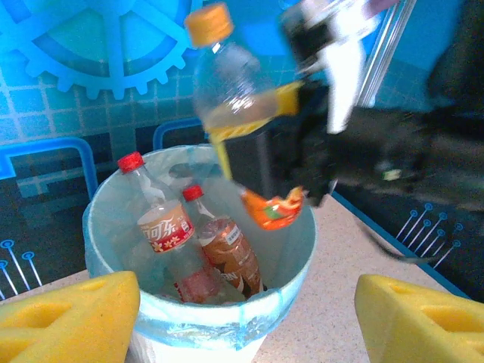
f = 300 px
the bin located at [110, 227] sideways distance from gripper	Left by 158 mm
